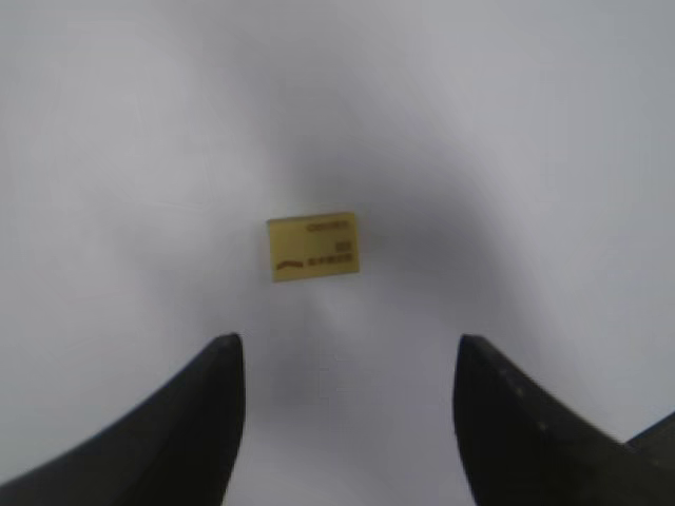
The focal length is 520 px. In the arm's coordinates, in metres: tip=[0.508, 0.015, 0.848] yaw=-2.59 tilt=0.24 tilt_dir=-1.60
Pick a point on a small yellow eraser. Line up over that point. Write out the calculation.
Small yellow eraser: at (310, 247)
Where the gripper would land: (318, 292)
Error right in the image ≈ -0.005 m
Error up in the image ≈ 0.019 m
Image right, in the arm's axes = (cos(yaw), sin(yaw)) = (cos(-2.59), sin(-2.59)) = (-0.852, -0.524)
Image up, in the arm's axes = (-sin(yaw), cos(yaw)) = (0.524, -0.852)
Move = error right × image right + error up × image up = -0.005 × (-0.852, -0.524) + 0.019 × (0.524, -0.852) = (0.014, -0.014) m
New position = tip + move = (0.508, 0.015) + (0.014, -0.014) = (0.522, 0.001) m
Distance to move = √(0.014² + (-0.014)²) = 0.01980 m
Already lined up (within 0.02 m)? 0.01980 < 0.02, so yes
